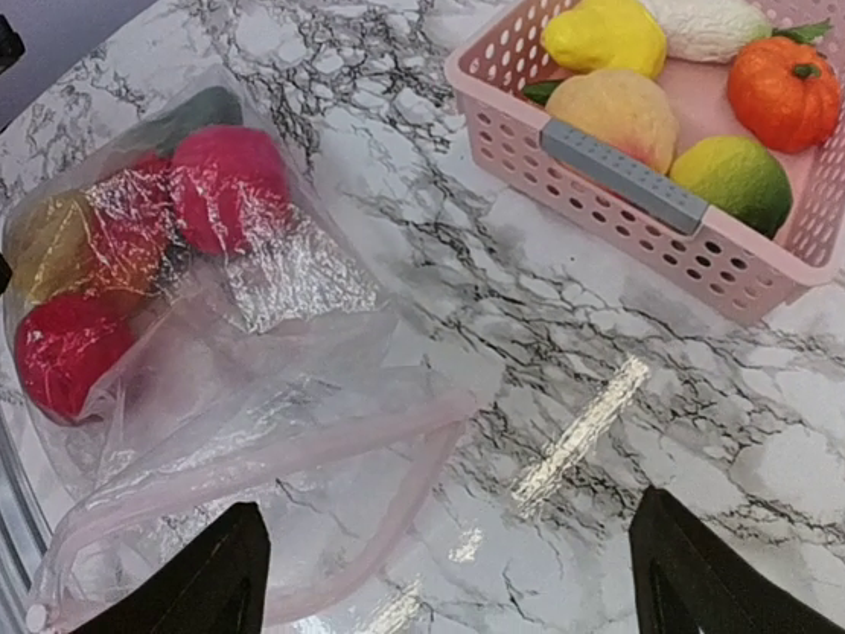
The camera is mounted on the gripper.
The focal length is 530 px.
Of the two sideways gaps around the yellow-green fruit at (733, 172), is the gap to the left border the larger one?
Yes
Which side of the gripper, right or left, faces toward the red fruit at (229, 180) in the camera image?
Left
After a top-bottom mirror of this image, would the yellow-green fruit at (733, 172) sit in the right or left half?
Right
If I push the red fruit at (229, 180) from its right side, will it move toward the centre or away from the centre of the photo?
Away from the centre
